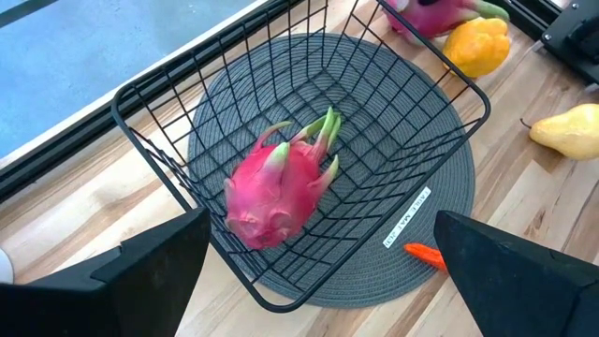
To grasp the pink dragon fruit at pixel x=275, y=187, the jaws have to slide left.
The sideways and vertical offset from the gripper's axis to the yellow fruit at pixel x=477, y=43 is 9.0 inches right and 3.1 inches up.
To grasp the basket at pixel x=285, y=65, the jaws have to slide left.
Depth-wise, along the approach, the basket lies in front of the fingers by 13.9 inches.
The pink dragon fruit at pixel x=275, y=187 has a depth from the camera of 10.7 inches.
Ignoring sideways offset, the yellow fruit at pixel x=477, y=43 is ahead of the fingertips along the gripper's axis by 13.7 inches.
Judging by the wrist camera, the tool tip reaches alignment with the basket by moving up.
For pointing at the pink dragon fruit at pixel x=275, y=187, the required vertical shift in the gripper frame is down.
